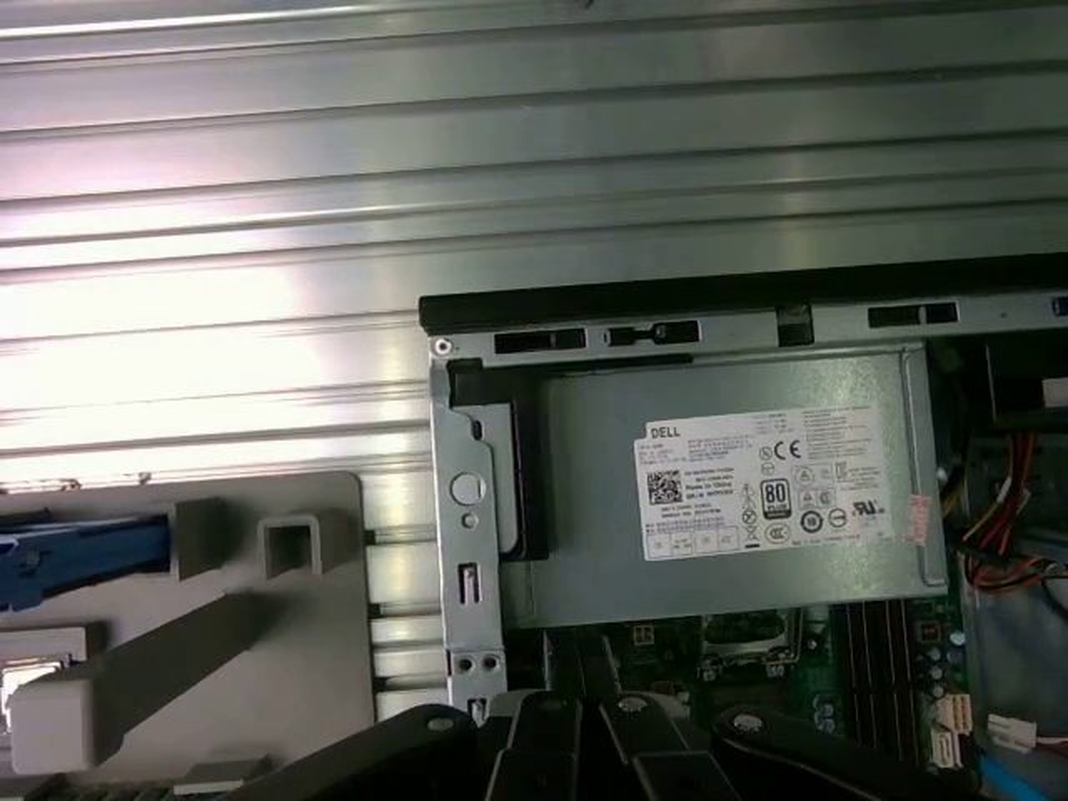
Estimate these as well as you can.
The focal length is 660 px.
The white rectangular paper sticker: how wide? (Unit: inches) Digits only. Answer: 1.7
Measure longest side of the white rectangular paper sticker. (Unit: inches) Digits only. Answer: 3.1
Along the viewing direction, how far away is the white rectangular paper sticker? (Unit: inches) Digits only. Answer: 8.0
